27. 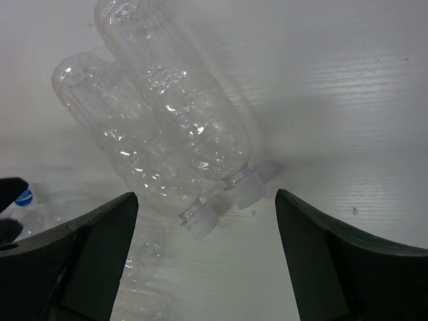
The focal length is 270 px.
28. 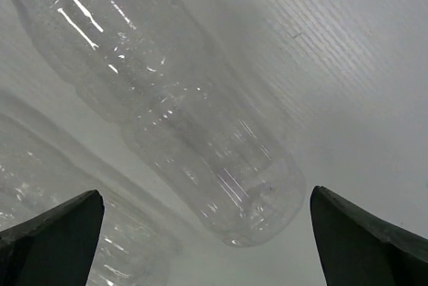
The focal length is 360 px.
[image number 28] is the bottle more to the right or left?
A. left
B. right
A

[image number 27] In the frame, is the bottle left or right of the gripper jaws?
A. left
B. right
A

